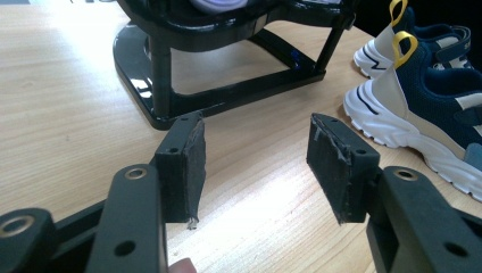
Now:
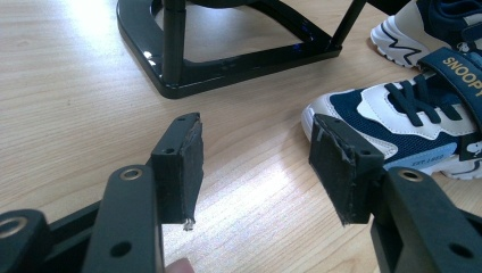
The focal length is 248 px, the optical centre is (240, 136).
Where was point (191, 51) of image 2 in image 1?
[180, 84]
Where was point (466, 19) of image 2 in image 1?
[439, 42]
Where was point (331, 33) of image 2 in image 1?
[315, 58]
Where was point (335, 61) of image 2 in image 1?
[320, 85]
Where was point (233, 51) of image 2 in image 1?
[222, 81]
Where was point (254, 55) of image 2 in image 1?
[240, 84]
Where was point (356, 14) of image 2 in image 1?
[335, 41]
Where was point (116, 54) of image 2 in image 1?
[112, 90]
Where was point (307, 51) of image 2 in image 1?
[292, 77]
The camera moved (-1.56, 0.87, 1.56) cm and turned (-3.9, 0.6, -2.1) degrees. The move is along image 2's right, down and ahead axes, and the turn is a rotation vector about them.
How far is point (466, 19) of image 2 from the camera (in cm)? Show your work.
Same point in image 1: (439, 42)
Lens distortion: small
Without the rotation = (439, 42) rotated by (3.9, -0.6, 2.1) degrees = (444, 31)
Disparity in x = 444 - 466 = -22 px
Pixels from centre = 444 - 240 = 204 px
Depth = (focal length · move right - pixels from centre · move ahead) / disparity = (248 · (-1.56) - 204 · 1.56) / (-22) = (-386.88 - 318.24) / (-22) = -705.12 / (-22) = 32.1 cm
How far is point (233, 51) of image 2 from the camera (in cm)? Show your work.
Same point in image 1: (222, 81)
Lens distortion: small
Without the rotation = (222, 81) rotated by (3.9, -0.6, 2.1) degrees = (221, 62)
Disparity in x = 221 - 233 = -12 px
Pixels from centre = 221 - 240 = -19 px
Depth = (focal length · move right - pixels from centre · move ahead) / disparity = (248 · (-1.56) - (-19) · 1.56) / (-12) = (-386.88 - (-29.64)) / (-12) = -357.24 / (-12) = 29.8 cm
